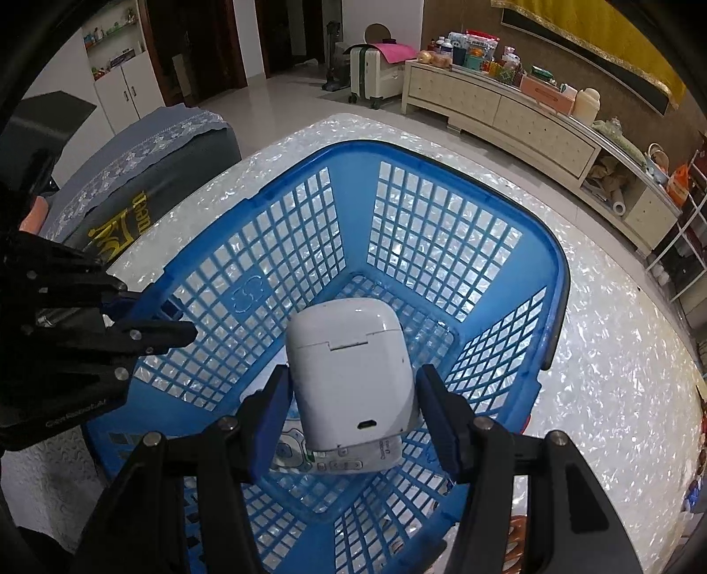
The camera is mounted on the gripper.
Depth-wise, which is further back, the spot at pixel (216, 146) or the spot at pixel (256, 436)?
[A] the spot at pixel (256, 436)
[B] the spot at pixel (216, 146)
B
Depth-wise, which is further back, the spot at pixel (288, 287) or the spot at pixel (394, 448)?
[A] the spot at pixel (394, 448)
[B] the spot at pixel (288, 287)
B
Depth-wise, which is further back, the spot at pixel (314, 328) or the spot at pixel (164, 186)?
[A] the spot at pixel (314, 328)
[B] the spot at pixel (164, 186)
B
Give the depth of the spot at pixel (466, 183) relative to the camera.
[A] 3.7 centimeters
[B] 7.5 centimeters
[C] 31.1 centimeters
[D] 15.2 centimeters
D
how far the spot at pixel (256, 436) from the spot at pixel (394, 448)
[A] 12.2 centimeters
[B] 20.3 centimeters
A
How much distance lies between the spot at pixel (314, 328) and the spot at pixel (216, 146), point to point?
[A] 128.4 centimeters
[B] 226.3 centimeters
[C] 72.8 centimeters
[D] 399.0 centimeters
C
